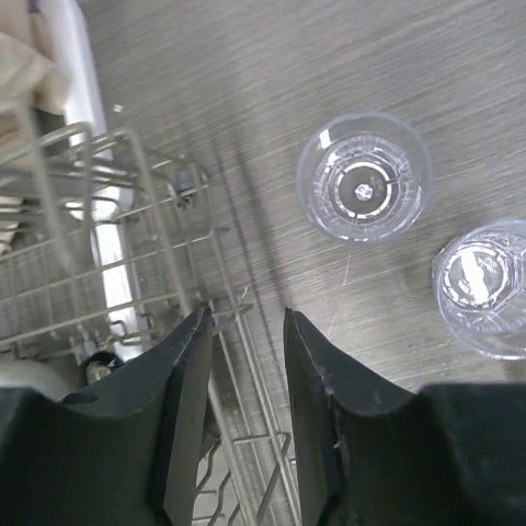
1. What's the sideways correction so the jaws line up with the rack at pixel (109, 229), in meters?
left 0.128 m
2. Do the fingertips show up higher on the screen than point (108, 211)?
no
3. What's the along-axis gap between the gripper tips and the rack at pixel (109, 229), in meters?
0.195 m
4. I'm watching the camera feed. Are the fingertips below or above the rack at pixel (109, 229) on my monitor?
below
